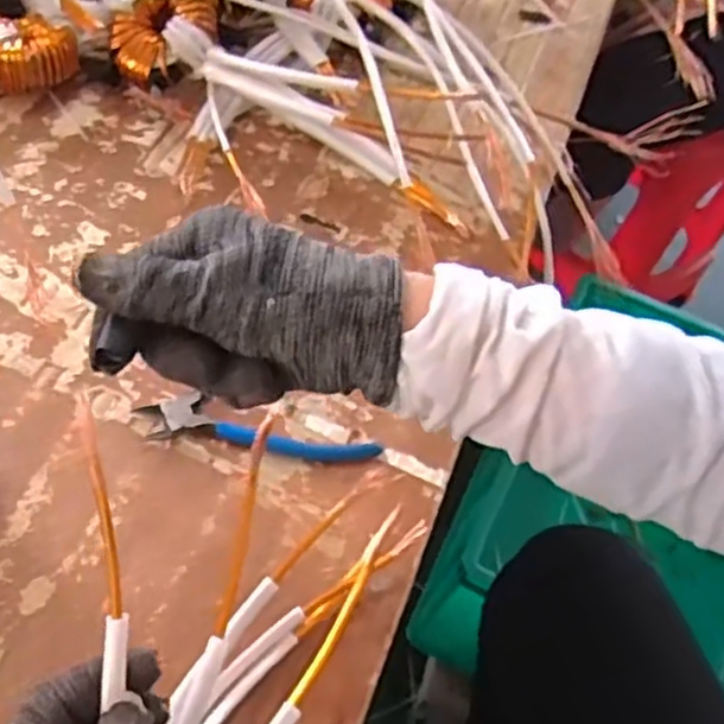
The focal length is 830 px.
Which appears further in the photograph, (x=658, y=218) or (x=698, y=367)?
(x=658, y=218)

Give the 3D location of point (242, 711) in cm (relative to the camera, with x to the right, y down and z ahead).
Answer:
(-6.3, 18.0, 41.7)

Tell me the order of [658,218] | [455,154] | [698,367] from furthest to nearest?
[658,218]
[455,154]
[698,367]

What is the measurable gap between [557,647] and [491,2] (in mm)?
643

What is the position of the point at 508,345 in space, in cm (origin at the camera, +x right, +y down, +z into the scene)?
(5.0, -0.5, 31.7)

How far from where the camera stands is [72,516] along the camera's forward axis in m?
0.456

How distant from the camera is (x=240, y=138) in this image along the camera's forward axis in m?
0.703

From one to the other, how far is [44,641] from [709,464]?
32.0 centimetres

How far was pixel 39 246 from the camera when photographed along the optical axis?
575 millimetres

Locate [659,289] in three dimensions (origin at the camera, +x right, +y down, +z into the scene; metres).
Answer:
(0.556, -0.140, 1.783)

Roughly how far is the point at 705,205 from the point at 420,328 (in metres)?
1.575

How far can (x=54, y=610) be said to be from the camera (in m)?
0.423

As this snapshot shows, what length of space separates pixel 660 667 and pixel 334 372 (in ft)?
1.553

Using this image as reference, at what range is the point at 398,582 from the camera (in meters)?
0.486

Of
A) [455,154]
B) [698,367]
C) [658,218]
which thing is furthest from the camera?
[658,218]

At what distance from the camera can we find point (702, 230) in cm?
177.0

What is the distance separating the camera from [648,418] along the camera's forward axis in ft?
1.062

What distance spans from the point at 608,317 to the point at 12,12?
607mm

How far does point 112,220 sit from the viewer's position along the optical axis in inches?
24.02

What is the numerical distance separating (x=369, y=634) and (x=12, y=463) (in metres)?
0.230

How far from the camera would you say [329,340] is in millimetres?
315

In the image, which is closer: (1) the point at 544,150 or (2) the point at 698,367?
(2) the point at 698,367
